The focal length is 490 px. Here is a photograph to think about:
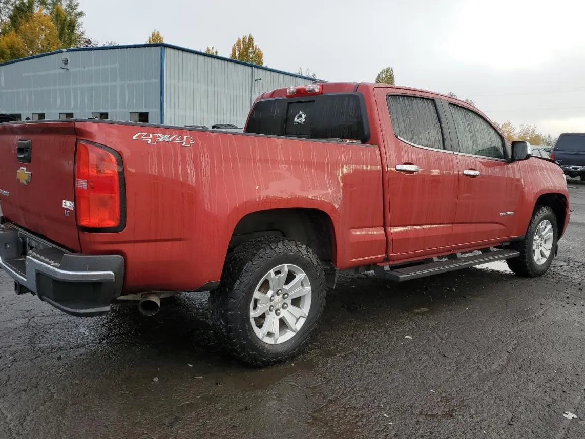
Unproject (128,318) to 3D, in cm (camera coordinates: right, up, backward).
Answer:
(-137, -83, -412)

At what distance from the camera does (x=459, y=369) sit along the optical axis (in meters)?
3.37

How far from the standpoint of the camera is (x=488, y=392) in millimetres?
3055

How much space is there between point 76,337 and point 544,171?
17.3 ft

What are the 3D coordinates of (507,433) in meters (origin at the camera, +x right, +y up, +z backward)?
(1.14, -1.14, -2.61)

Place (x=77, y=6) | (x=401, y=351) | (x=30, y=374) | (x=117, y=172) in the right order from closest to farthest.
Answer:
(x=117, y=172) → (x=30, y=374) → (x=401, y=351) → (x=77, y=6)

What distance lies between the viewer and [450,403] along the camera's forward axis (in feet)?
9.53

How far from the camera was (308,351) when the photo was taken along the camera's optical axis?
3.58 m

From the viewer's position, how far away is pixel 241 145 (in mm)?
2975

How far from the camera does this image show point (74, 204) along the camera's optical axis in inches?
101

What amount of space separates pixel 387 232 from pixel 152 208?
201 centimetres

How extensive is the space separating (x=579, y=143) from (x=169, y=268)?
2302cm

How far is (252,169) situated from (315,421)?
1.50m

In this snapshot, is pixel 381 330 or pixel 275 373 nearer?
pixel 275 373

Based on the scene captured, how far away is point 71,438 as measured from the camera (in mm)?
2441

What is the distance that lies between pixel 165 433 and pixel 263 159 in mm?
1652

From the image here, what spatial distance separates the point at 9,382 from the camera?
2.97 metres

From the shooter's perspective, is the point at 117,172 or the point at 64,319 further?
the point at 64,319

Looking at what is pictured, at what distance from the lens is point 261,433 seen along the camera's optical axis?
100 inches

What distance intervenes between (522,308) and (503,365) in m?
1.54

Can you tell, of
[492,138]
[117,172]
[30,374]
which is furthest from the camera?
[492,138]

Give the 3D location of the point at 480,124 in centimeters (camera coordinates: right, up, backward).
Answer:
(195, 99, -512)

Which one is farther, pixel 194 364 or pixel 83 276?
pixel 194 364
